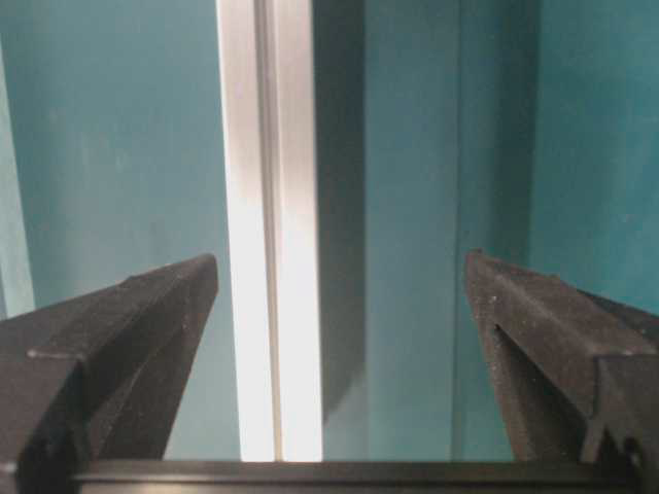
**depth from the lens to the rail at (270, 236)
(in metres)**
Approximately 0.223 m.

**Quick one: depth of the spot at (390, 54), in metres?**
Approximately 0.262 m.

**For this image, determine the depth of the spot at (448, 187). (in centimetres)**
Approximately 27.7 cm.

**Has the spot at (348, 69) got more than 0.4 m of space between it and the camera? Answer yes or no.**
No.

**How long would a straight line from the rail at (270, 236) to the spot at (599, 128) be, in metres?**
Approximately 0.148 m.

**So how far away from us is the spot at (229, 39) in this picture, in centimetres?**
Approximately 20.8 cm.

